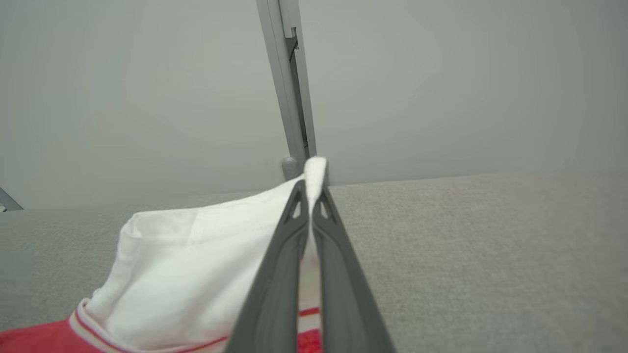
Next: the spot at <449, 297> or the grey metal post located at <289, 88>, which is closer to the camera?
Should be the spot at <449, 297>.
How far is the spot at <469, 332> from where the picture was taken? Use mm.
Its depth is about 140 mm.
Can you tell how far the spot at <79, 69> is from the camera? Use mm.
The depth is 465 mm.
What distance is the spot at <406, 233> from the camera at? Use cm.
Estimated at 21.1 cm.
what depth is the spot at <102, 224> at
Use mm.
Roughly 282 mm from the viewpoint.
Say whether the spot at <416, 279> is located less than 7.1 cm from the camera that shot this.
No.
